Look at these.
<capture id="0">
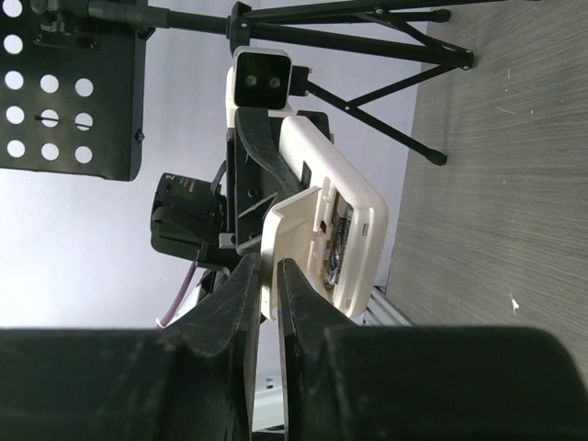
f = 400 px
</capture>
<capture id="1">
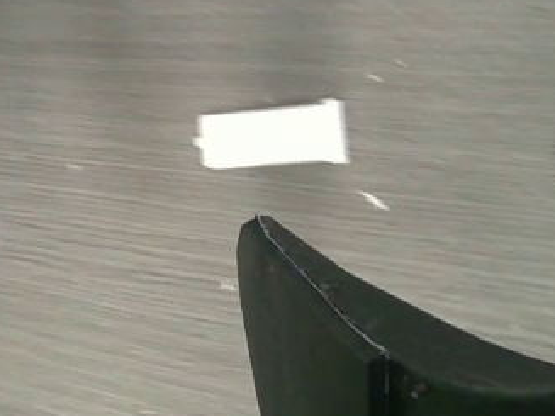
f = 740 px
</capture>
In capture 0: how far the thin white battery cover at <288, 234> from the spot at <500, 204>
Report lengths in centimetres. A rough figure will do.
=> Best guess: 36 centimeters.
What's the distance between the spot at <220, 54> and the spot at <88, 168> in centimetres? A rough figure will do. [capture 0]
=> It's about 32 centimeters.
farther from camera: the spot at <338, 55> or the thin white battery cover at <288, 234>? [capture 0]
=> The spot at <338, 55> is further.
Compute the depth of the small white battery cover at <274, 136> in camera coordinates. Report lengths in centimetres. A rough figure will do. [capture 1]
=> I'd estimate 33 centimeters.
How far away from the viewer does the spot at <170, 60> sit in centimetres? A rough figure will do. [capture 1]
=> Depth: 33 centimeters.
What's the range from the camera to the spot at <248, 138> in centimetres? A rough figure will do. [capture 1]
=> 33 centimeters, roughly.
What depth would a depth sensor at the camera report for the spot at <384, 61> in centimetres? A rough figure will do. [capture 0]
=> It's 72 centimeters away.
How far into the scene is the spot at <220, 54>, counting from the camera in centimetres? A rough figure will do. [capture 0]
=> It's 70 centimeters away.
